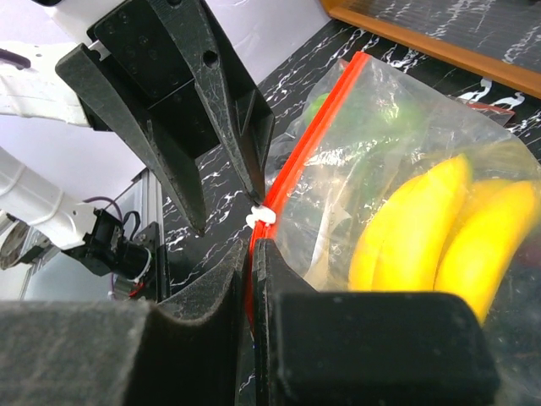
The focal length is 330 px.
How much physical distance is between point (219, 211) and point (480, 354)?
0.550 m

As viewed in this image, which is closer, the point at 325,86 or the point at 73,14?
the point at 73,14

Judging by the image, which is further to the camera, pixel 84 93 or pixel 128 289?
pixel 128 289

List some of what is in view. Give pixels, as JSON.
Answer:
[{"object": "red seal", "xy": [326, 112]}]

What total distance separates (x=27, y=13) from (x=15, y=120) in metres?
0.215

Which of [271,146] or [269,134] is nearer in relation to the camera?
[269,134]

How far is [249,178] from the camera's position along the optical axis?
17.4 cm

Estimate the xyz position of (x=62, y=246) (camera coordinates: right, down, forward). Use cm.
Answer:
(-30.7, 6.0, 48.6)

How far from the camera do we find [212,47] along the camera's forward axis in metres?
0.172

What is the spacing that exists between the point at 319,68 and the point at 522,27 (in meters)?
0.305

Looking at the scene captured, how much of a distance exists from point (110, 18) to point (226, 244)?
38.0 centimetres

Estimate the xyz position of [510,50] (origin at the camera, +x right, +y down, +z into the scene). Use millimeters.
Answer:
(282, -184, 388)

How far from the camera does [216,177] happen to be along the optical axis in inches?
24.80

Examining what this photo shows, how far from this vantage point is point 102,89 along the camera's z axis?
18.0 centimetres

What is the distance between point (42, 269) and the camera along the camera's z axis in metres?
0.930

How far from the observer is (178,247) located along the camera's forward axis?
588 mm

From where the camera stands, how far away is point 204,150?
0.782 feet

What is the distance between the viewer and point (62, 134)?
2.350ft
